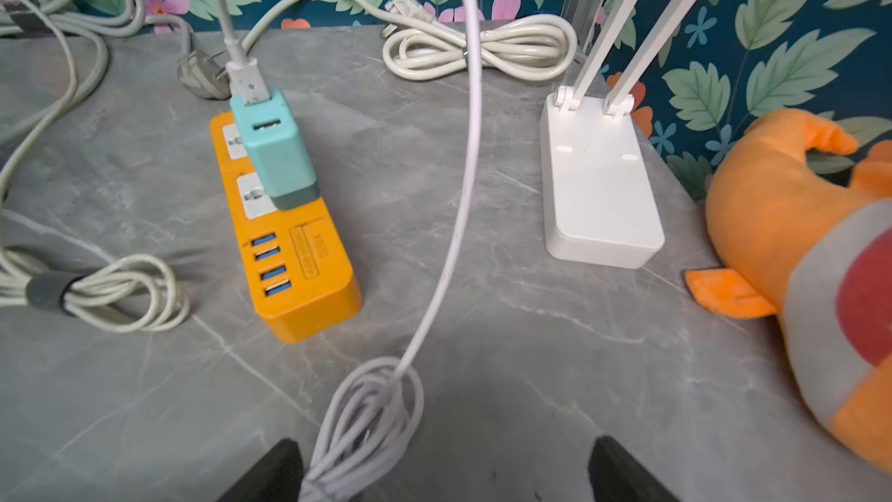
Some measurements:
the teal charger block at pixel (266,124) left-right offset:
8.2 centimetres left
the teal charger block at pixel (266,124) camera depth:
15.9 centimetres
